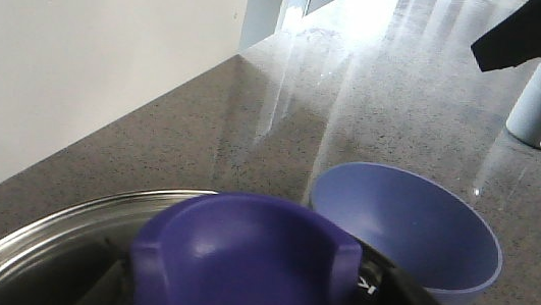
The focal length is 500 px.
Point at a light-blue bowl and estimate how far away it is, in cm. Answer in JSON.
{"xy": [389, 206], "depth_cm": 47.4}
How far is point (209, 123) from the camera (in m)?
0.568
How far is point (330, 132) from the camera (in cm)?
62.7
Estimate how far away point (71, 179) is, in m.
0.429
